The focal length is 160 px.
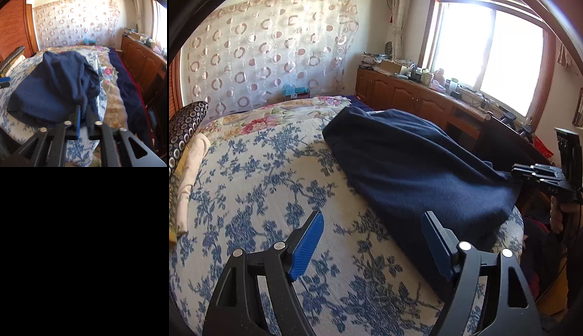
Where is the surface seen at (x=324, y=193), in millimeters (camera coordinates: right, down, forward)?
(-62, 26, 203)

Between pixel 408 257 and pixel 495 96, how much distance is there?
66.51 inches

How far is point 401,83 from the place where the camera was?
1.421 meters

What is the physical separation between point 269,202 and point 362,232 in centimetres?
12.7

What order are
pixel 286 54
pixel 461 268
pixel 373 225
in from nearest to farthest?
1. pixel 461 268
2. pixel 373 225
3. pixel 286 54

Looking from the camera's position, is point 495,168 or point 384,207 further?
point 495,168

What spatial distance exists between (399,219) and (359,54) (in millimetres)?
2280

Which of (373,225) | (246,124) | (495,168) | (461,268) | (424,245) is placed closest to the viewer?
(461,268)

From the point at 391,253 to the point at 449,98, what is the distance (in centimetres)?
136.3

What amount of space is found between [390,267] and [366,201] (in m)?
0.089

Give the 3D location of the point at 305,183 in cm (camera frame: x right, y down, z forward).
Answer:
(-9.2, 1.3, 21.0)

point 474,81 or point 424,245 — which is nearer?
point 424,245

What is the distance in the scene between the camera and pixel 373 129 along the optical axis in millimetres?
243

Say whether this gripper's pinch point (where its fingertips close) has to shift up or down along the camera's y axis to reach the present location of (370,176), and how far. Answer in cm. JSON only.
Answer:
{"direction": "up", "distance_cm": 3.1}

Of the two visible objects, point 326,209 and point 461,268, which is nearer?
point 461,268

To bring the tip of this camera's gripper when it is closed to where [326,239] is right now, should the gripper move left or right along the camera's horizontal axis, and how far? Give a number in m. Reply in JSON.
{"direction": "left", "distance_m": 0.049}

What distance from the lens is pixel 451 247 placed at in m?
0.069

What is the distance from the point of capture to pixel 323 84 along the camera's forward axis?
69.67 inches

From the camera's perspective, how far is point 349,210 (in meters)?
0.190

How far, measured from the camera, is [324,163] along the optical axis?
0.246 metres

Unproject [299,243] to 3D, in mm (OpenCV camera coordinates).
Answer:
(-38, 37, 74)

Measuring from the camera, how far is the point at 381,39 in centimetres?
168.8

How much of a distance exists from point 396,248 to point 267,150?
26.5cm

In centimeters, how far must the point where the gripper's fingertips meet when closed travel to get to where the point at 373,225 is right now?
5.5

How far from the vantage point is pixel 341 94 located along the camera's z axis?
1998 mm

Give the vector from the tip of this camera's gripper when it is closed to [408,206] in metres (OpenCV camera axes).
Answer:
(0.041, 0.001, 0.043)
